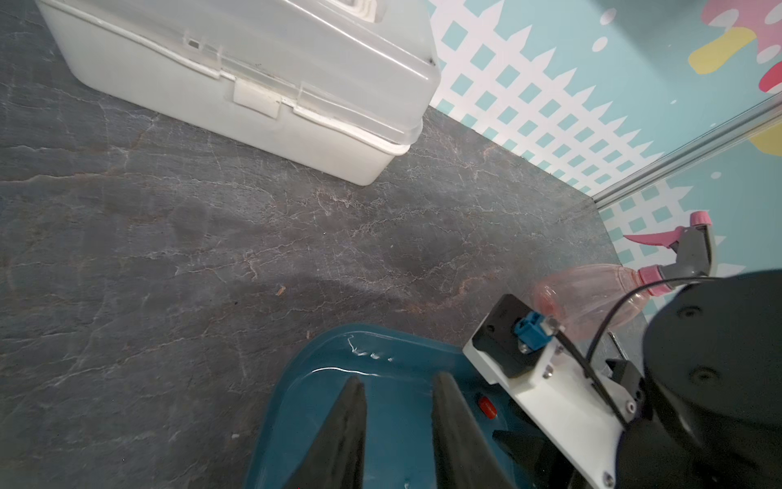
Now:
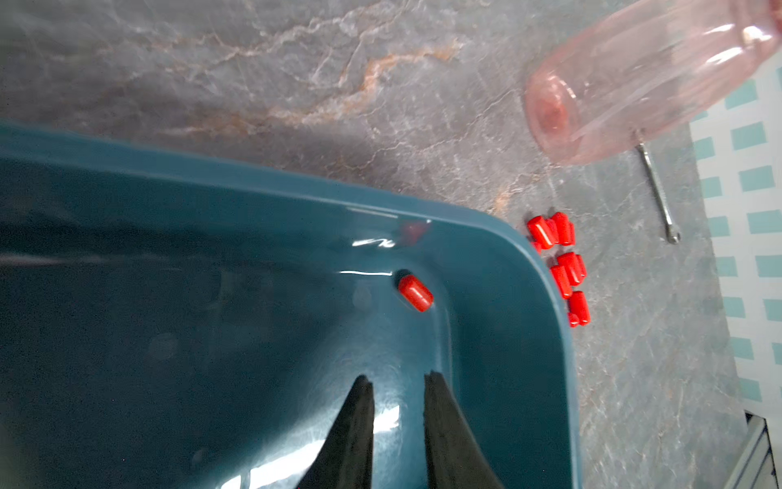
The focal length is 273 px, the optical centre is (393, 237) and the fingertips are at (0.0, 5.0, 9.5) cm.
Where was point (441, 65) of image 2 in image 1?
[490, 281]
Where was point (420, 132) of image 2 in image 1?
[482, 315]
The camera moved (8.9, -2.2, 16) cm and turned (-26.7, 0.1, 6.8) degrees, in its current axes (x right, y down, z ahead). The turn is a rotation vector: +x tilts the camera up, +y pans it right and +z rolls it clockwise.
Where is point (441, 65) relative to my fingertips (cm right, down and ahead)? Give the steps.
Match in image 1: (490, 281)
Lens distortion: small, but non-square pixels can throw off triangulation
Estimated depth: about 17.5 cm
Right of the camera: about 3.1 cm
Down from the camera: about -10.3 cm
From the fingertips = (right, down, depth) - fingertips = (3.1, -10.3, 17.5) - (0.0, 5.0, 9.5) = (3.1, -15.3, 8.0) cm
Would the fingertips close on that exact spot? no
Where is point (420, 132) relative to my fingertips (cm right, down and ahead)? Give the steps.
Match in image 1: (482, 315)
Lens distortion: small
Without the rotation = (482, 315) rotated by (26.7, -0.1, -6.8) degrees = (481, 174)
Disparity in x = 481 - 420 = 61 px
Pixels from centre = 481 - 393 = 88 px
Depth = (focal length * move right - pixels from centre * move ahead) / disparity = (273 * 8.9 - 88 * 16) / 61 = (2429.7 - 1408) / 61 = 1021.7 / 61 = 16.7 cm
Right of the camera: about 1.6 cm
Down from the camera: about -6.0 cm
From the fingertips = (right, down, depth) - fingertips = (1.6, -6.0, 16.7) - (0.0, 5.0, 9.5) = (1.6, -11.0, 7.2) cm
Would the fingertips close on that exact spot? no
